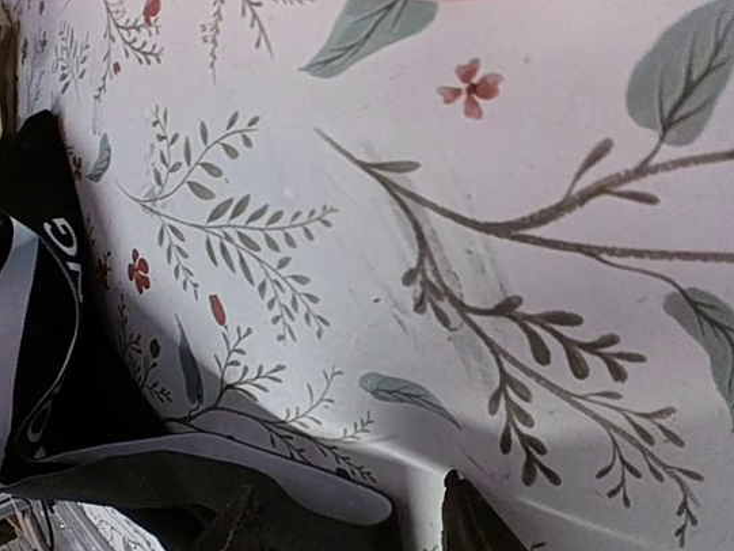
What distance separates the surface at <2, 61> from the camera? Round it. Reply in plain English.

The z-distance from the camera to the surface at <2, 61> is 22 centimetres.

what is distance of the surface at <228, 149> to the camera
Round it. Reply in plain English.

From where the picture was taken, the surface at <228, 149> is about 11 centimetres away.

What distance is there between the surface at <232, 122> and the surface at <537, 387>? Round it. Reply in plain English.

As the crow flies, the surface at <232, 122> to the surface at <537, 387> is 9 centimetres.

please estimate depth for the surface at <537, 387>
Round it. Reply in plain English.

The estimated depth of the surface at <537, 387> from the camera is 8 centimetres.

What is the depth value of the surface at <523, 406>? Round it. Reply in plain English.

Seen from the camera, the surface at <523, 406> lies at a depth of 8 centimetres.

What distance separates the surface at <232, 122> from the camera? Round it. Reply in plain English.

The surface at <232, 122> lies at roughly 11 centimetres from the camera.

depth of the surface at <449, 466>
Round it. Reply in plain English.

The distance from the camera to the surface at <449, 466> is 10 centimetres.

